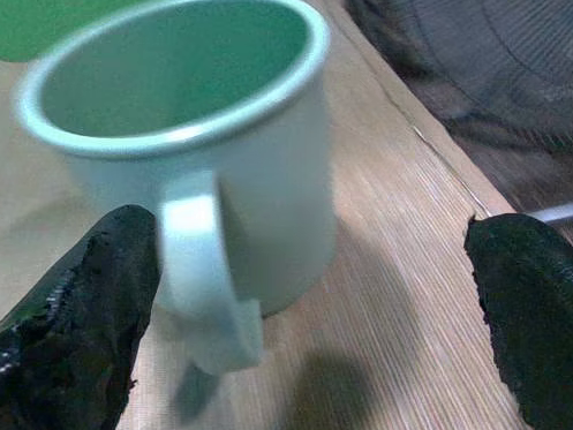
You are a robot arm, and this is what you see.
The vector from the surface at (25,246) to the handle @ (205,293) has a length of 14 cm.
The estimated depth of the handle @ (205,293) from the camera is 9 cm.
The depth at the surface at (316,329) is 15 cm.
The surface at (422,159) has a depth from the camera of 20 cm.
Between the surface at (25,246) and the surface at (422,287), the one closer to the camera is the surface at (422,287).
The vector from the surface at (406,221) to the surface at (422,159) has a length of 4 cm.
